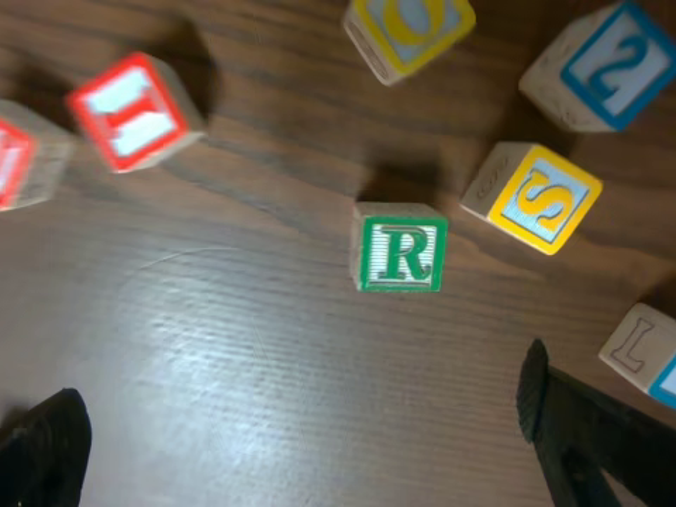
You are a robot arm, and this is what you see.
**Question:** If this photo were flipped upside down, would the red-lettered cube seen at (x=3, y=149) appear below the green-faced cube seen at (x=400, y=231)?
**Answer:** Yes.

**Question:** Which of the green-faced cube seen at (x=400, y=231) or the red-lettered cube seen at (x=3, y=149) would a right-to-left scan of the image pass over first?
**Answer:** The green-faced cube.

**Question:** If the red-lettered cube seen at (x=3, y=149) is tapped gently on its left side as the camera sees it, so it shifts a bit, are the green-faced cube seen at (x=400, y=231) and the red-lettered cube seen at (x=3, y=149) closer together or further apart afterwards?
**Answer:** Closer together.

